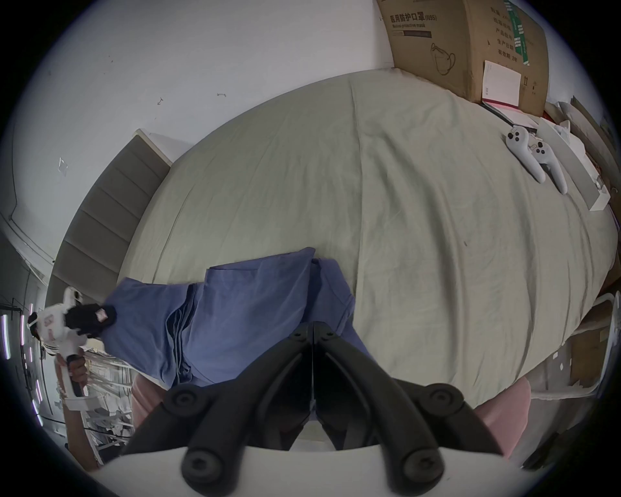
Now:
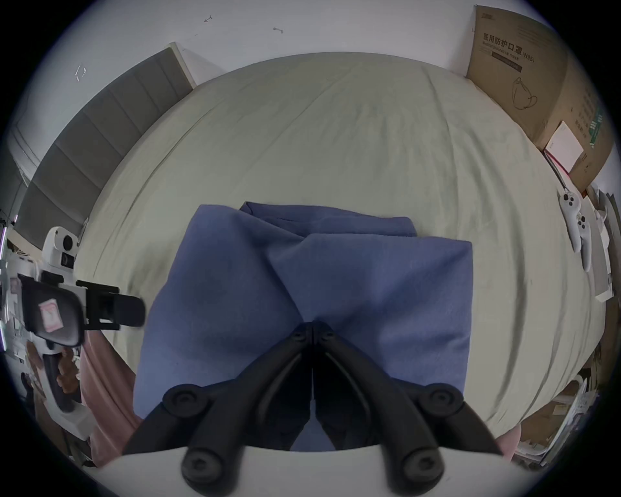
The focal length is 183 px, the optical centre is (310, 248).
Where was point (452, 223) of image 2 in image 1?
[356, 232]
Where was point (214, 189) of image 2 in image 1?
[206, 258]
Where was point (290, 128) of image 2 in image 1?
[244, 199]
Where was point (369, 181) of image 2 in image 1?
[294, 225]
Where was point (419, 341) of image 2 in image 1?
[340, 323]
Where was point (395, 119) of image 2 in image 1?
[315, 160]
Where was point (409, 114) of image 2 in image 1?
[327, 148]
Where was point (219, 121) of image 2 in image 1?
[197, 202]
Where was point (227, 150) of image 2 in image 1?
[208, 227]
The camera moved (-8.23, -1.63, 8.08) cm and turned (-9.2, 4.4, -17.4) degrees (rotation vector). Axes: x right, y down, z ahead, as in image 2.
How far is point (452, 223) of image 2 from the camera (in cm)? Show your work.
Match in image 1: (356, 232)
Lens distortion: too large to triangulate
Estimated depth ≈ 13.6 cm
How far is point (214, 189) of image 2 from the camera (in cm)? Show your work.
Match in image 1: (206, 258)
Lens distortion: too large to triangulate
Estimated depth ≈ 19.3 cm
